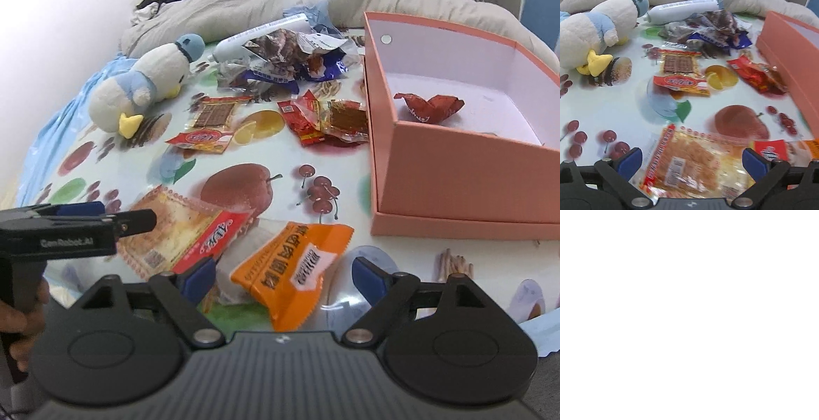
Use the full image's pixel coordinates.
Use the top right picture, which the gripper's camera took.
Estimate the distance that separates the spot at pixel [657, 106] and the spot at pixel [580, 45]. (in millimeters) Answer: About 163 mm, straight-line.
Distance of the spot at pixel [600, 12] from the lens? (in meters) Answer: Maybe 0.272 m.
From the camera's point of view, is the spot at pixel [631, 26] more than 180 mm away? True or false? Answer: true
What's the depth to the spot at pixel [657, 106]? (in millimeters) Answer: Roughly 252 mm.
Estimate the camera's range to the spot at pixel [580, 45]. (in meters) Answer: Roughly 0.227 m from the viewpoint.
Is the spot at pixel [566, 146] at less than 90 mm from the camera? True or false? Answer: false
